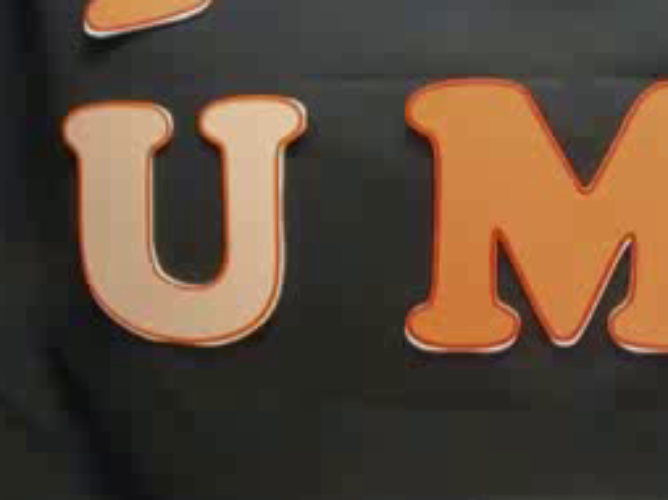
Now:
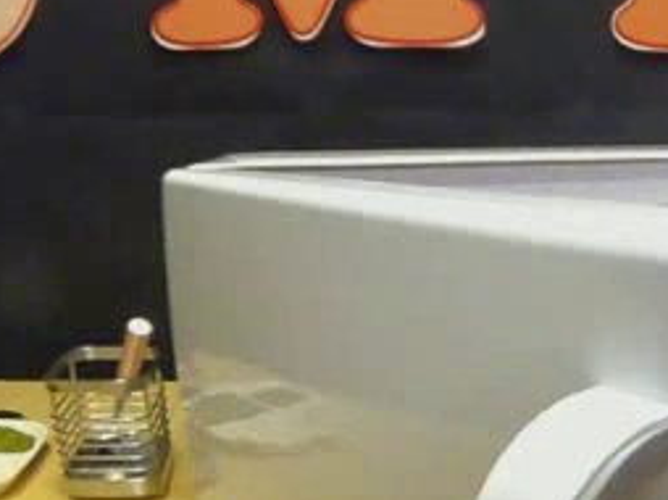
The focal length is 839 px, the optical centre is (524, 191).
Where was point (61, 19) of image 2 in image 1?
[310, 307]
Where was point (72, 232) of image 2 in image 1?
out of view
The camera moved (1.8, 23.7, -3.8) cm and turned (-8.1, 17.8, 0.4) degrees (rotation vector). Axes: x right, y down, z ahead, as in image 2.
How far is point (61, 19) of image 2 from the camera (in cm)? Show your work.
In image 1: (310, 307)
Lens distortion: too large to triangulate
Depth by eye ~ 81.2 cm
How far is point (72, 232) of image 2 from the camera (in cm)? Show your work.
In image 1: out of view, so can't triangulate
Depth by eye ~ 84.4 cm
